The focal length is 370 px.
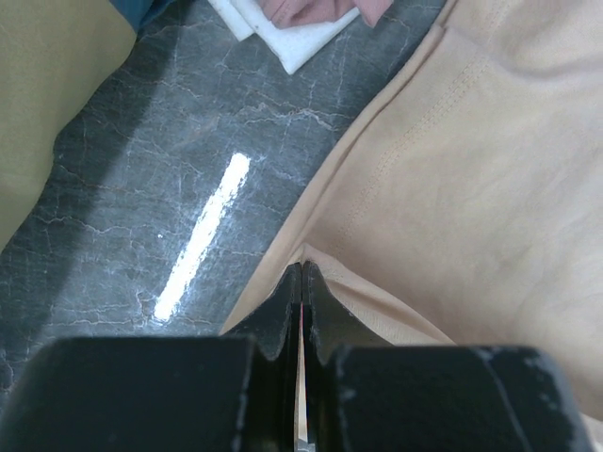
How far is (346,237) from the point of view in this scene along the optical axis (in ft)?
0.626

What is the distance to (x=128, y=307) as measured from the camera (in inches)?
7.83

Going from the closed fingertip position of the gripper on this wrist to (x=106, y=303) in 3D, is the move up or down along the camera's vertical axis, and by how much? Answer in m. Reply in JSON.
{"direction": "down", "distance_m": 0.023}

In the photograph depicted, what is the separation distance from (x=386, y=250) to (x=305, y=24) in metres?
0.112

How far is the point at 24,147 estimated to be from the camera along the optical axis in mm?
126

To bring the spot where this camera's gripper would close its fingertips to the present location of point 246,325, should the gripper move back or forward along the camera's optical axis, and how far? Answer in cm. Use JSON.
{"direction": "back", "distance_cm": 6.3}

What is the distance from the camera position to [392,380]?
1.23 inches

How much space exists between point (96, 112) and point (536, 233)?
230 millimetres

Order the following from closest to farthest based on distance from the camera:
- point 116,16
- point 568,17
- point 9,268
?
point 116,16 < point 568,17 < point 9,268

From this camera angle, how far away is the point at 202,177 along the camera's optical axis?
185 millimetres

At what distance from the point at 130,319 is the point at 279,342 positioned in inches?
6.23

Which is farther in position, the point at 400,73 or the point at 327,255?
the point at 327,255

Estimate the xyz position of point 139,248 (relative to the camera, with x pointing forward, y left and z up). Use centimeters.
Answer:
(19.2, 8.7, -1.1)

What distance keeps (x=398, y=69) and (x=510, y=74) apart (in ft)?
0.176

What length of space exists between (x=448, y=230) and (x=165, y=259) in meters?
0.148

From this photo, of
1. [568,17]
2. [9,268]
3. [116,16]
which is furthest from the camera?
[9,268]

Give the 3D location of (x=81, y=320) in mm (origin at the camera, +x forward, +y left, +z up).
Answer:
(200, 124, -51)

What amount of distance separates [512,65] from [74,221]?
23.0 cm

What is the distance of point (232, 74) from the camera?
175 millimetres

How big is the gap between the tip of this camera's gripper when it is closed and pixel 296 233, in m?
0.042

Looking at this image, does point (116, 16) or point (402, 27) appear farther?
point (402, 27)

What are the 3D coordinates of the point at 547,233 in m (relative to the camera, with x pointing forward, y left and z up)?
(0.191, -0.126, -0.003)

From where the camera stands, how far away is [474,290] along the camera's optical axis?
0.197 meters

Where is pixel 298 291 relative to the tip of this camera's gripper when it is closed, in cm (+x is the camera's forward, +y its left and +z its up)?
(-3.8, 0.1, -0.1)

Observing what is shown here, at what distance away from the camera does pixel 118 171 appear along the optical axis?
0.184 metres

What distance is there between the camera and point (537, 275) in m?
0.195
